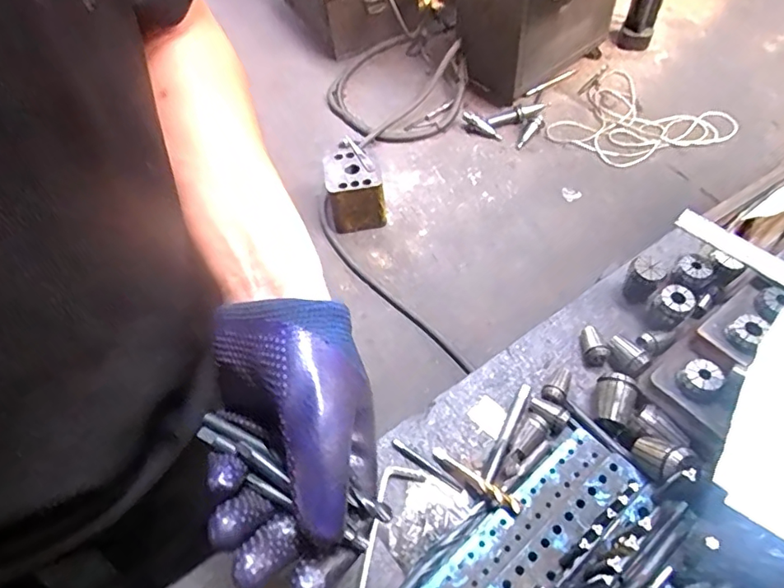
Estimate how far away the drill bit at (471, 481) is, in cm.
41.7
